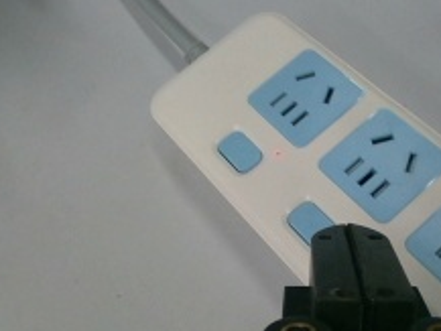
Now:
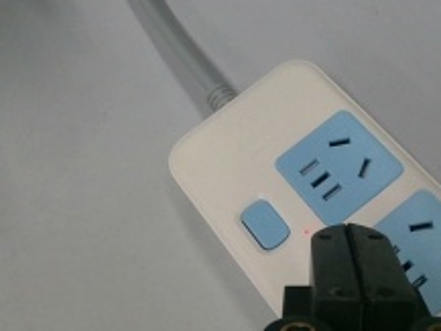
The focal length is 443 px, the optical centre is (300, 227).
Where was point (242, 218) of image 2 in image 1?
[219, 148]
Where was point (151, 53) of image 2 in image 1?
[135, 31]
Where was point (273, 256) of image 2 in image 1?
[247, 178]
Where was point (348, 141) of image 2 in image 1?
[313, 74]
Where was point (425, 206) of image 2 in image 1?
[386, 122]
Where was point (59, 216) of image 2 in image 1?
[53, 177]
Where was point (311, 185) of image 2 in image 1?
[281, 114]
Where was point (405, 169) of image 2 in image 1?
[366, 93]
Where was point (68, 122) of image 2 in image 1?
[60, 96]
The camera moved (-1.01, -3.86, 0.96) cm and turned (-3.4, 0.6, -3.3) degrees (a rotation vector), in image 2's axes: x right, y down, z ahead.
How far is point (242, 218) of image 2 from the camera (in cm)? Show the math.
Same point in image 1: (219, 148)
Lens distortion: small
Without the rotation = (219, 148) rotated by (3.4, -0.6, 3.3) degrees = (219, 116)
Parallax in y = 116 - 218 = -102 px
Pixels from centre = 116 - 227 = -111 px
Depth = (focal length * move down - pixels from centre * move ahead) / parallax = (443 * (-3.86) - (-111) * 0.96) / (-102) = (-1709.98 - (-106.56)) / (-102) = -1603.42 / (-102) = 15.7 cm
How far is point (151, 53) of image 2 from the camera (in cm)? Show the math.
Same point in image 1: (135, 31)
Lens distortion: small
Without the rotation = (135, 31) rotated by (3.4, -0.6, 3.3) degrees = (137, -12)
Parallax in y = -12 - 53 = -65 px
Pixels from centre = -12 - 227 = -239 px
Depth = (focal length * move down - pixels from centre * move ahead) / parallax = (443 * (-3.86) - (-239) * 0.96) / (-65) = (-1709.98 - (-229.44)) / (-65) = -1480.54 / (-65) = 22.8 cm
